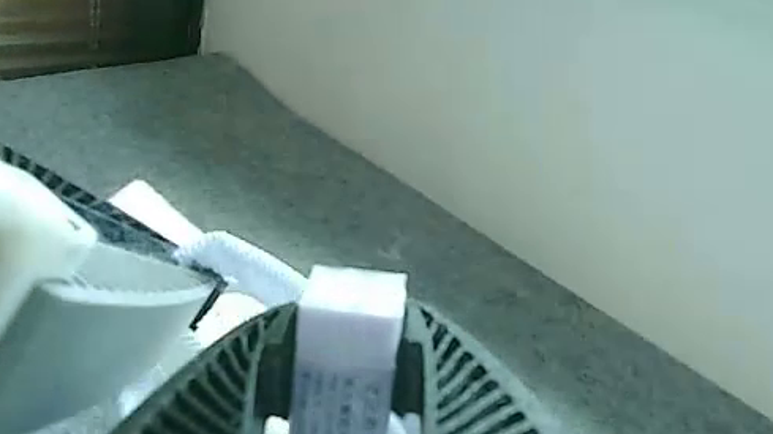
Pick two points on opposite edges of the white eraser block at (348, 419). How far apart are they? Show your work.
True size ≈ 1.6 cm
Endpoints: (290, 414), (388, 424)
Apparent size = √((388 − 290)² + (424 − 414)²) = 99 px
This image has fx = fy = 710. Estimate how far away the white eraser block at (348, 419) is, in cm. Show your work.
Depth = focal length × true size / apparent size = 710 × 1.6 / 99 = 11.5 cm
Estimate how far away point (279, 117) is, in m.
0.62
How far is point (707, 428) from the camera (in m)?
0.40
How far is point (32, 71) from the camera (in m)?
0.67
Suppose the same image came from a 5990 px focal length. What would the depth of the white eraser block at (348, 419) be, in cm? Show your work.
Depth = focal length × true size / apparent size = 5990 × 1.6 / 99 = 96.8 cm
